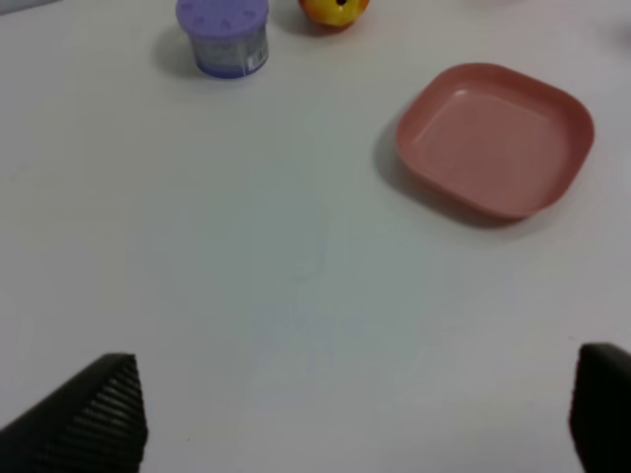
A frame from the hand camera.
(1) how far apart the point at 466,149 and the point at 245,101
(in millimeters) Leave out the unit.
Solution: 183
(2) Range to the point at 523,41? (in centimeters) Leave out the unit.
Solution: 53.4
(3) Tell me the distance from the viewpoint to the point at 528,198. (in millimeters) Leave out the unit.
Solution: 444
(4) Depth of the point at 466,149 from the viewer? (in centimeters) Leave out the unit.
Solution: 46.7
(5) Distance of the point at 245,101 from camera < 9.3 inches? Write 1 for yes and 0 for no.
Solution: 0
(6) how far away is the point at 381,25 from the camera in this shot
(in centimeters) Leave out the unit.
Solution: 54.6
